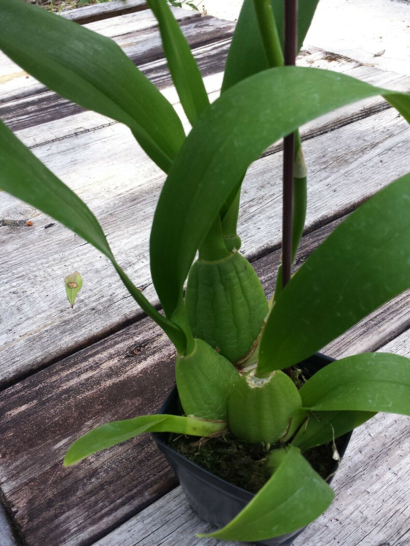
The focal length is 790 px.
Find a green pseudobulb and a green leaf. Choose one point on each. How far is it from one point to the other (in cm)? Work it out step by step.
Green pseudobulb: pixel (226, 305), depth ≈ 48.5 cm
Green leaf: pixel (135, 429), depth ≈ 42.1 cm
Offset in the image plane ≈ 8.1 cm
Depth offset = 48.5 − 42.1 = 6.4 cm
Total distance = √(offset in the image plane² + depth offset²) = √(8.1² + 6.4²) = 10.3 cm
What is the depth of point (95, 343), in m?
0.656
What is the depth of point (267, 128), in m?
0.331
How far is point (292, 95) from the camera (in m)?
0.332
